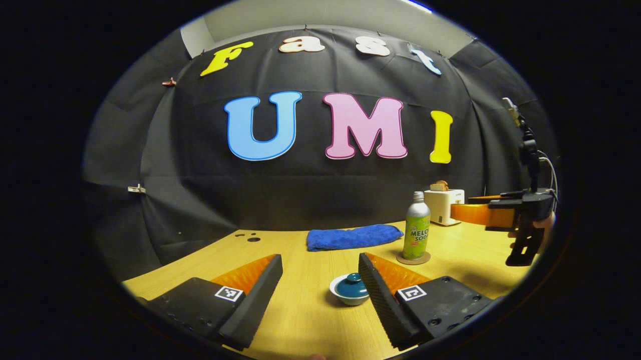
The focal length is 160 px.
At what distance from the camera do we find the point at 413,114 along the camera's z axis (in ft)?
2.010

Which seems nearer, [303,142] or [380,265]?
[380,265]

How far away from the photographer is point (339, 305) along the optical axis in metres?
0.196

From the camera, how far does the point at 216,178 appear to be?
0.584 meters

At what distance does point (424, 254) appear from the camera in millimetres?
324

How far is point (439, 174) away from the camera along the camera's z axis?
650 mm

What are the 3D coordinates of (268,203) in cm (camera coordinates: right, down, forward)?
(-20.5, 8.8, 63.5)

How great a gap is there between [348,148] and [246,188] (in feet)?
1.485

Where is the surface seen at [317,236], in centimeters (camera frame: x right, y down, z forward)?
(-0.4, 21.0, 54.1)

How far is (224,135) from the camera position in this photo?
21.95 inches

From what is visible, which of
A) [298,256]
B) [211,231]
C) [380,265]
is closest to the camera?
[380,265]

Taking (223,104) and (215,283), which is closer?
(215,283)

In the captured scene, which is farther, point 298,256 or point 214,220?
point 214,220

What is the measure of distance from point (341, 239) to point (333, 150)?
14.91 inches

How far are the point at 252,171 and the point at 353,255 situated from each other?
505mm

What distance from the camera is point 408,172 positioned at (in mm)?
643

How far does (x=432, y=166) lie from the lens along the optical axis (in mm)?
644

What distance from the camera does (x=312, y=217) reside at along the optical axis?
2.170 feet

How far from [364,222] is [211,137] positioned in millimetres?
798

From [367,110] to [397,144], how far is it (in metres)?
0.211

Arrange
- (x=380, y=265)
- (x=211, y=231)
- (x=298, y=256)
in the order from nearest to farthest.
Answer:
(x=380, y=265) < (x=298, y=256) < (x=211, y=231)

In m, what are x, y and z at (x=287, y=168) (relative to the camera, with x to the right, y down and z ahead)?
(-0.122, -0.073, 0.613)

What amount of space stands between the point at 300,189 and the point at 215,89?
0.710 meters
